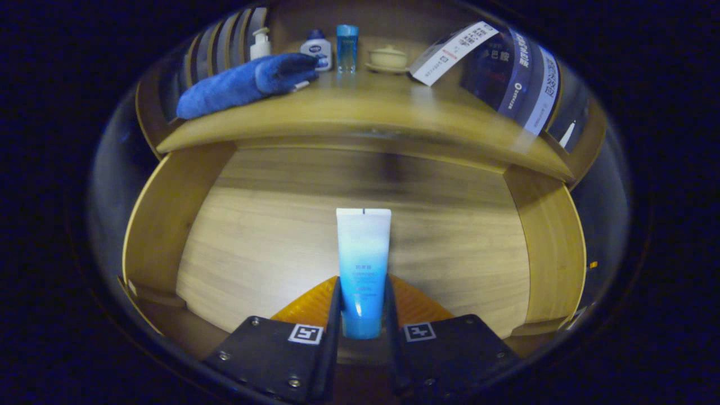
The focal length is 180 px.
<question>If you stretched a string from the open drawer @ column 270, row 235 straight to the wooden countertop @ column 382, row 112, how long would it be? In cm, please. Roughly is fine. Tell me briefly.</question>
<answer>Estimated: 18 centimetres.</answer>
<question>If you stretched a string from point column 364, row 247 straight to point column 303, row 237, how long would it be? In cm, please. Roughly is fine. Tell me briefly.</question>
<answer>Estimated: 9 centimetres.</answer>
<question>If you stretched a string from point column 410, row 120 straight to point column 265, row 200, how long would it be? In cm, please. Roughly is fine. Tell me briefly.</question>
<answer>Estimated: 19 centimetres.</answer>
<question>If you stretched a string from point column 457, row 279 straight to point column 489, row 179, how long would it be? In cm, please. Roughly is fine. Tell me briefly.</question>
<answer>Estimated: 19 centimetres.</answer>
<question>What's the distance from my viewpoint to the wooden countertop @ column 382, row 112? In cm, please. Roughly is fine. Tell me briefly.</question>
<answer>About 13 centimetres from the camera.</answer>
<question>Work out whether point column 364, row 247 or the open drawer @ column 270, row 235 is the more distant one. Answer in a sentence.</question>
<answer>The open drawer @ column 270, row 235 sits farther back.</answer>
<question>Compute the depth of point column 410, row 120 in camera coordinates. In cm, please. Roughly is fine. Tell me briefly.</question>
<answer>Maybe 12 centimetres.</answer>
